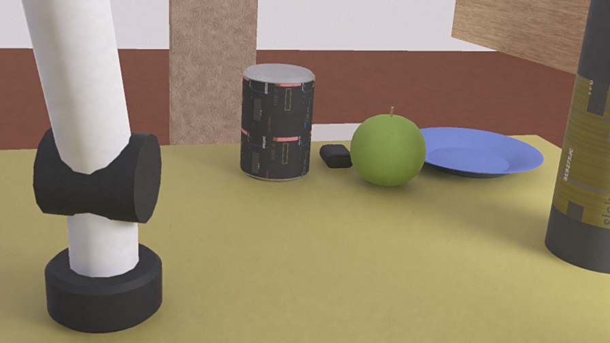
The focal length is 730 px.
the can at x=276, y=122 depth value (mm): 728
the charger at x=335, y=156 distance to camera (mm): 799
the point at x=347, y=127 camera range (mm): 2795
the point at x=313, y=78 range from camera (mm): 740
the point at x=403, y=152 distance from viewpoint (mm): 723
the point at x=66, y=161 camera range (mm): 449
